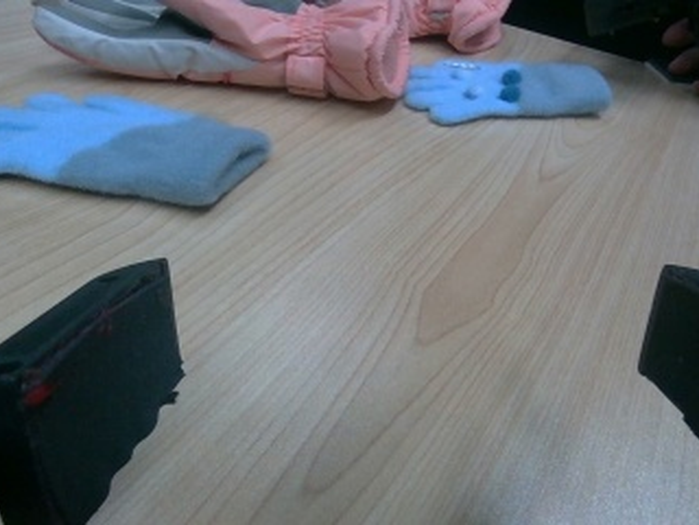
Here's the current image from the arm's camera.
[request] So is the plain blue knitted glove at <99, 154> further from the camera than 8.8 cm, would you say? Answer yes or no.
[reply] Yes.
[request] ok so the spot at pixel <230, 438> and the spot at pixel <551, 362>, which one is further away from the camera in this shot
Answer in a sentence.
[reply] The spot at pixel <551, 362> is more distant.
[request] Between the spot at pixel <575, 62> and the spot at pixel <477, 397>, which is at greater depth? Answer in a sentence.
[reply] It's the spot at pixel <575, 62>.
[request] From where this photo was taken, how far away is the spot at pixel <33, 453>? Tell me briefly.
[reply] Looks like 5.7 cm.
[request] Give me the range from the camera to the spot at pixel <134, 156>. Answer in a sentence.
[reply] The depth is 20.2 cm.
